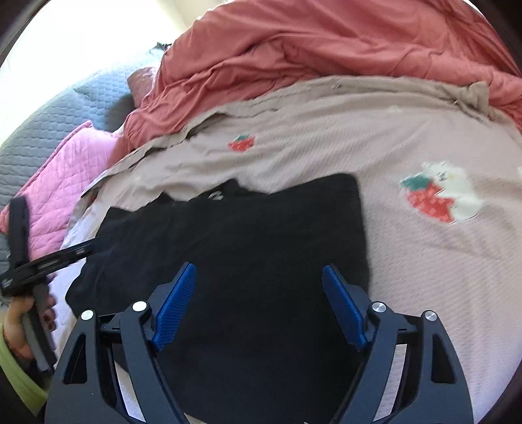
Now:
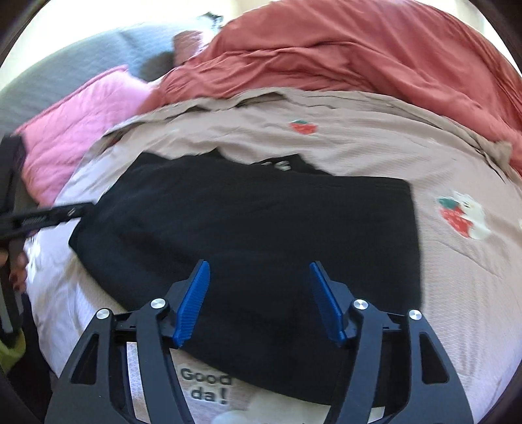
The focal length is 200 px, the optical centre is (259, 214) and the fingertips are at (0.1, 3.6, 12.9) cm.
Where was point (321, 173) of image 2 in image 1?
[254, 194]
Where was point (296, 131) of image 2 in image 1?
[234, 150]
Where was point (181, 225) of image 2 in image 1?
[133, 277]
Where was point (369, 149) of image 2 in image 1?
[313, 146]
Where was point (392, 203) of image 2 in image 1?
[333, 208]
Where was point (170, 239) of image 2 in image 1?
[126, 291]
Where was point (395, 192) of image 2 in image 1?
[337, 193]
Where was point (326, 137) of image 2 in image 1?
[264, 147]
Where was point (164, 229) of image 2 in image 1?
[122, 283]
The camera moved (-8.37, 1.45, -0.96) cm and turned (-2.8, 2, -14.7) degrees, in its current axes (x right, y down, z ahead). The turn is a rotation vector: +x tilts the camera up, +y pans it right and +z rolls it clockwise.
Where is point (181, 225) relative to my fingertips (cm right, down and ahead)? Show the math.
Same point in image 1: (133, 277)
Lens distortion: too large to triangulate
Depth by eye ≈ 19.4 cm
Right of the camera ≈ -8.0 cm
Down from the camera ≈ 1.1 cm
Offset = (right, down, depth) - fingertips = (-8.0, 1.1, 19.4) - (0.1, 3.6, 12.9) = (-8.1, -2.5, 6.5) cm
Is that point where the fingertips would close? no
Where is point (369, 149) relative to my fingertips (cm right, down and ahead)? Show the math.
Same point in image 1: (313, 146)
Lens distortion: too large to triangulate
Depth by eye ≈ 26.3 cm
Right of the camera ≈ 17.0 cm
Down from the camera ≈ -9.9 cm
Offset = (right, down, depth) - fingertips = (17.0, -9.9, 26.3) - (0.1, 3.6, 12.9) = (16.9, -13.5, 13.4) cm
Is that point where the fingertips would close? no
